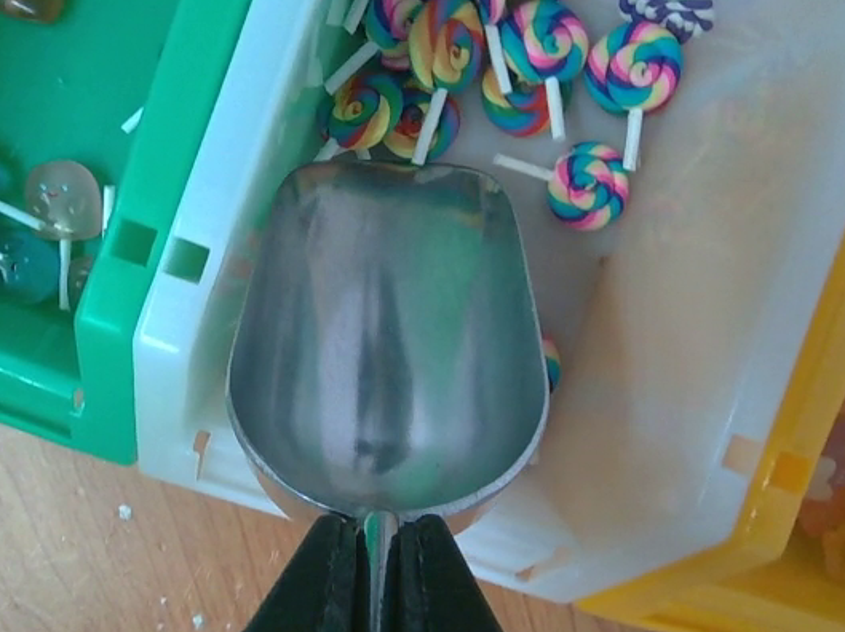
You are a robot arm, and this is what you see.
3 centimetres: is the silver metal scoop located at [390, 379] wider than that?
yep
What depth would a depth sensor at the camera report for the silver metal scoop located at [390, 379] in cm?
~11.2 centimetres
